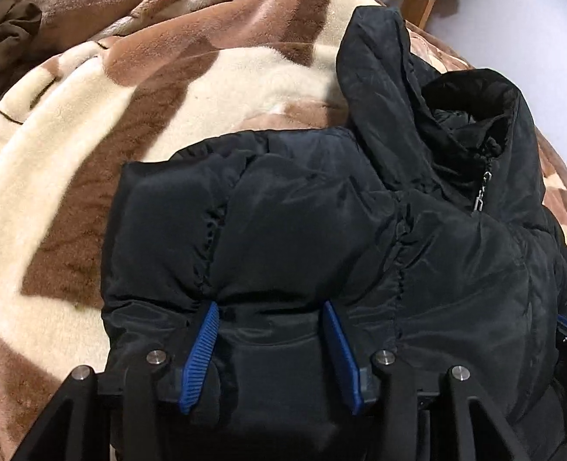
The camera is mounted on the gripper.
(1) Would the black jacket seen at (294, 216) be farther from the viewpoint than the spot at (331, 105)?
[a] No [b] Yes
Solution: [a] No
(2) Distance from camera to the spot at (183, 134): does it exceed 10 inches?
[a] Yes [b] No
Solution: [b] No
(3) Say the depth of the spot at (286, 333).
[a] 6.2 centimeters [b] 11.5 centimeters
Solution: [b] 11.5 centimeters
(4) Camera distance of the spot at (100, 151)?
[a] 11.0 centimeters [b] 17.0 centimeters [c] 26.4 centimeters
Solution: [b] 17.0 centimeters
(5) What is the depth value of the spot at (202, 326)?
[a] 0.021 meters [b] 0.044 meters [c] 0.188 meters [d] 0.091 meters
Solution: [d] 0.091 meters
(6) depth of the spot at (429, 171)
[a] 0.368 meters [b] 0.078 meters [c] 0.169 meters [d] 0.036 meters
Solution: [c] 0.169 meters
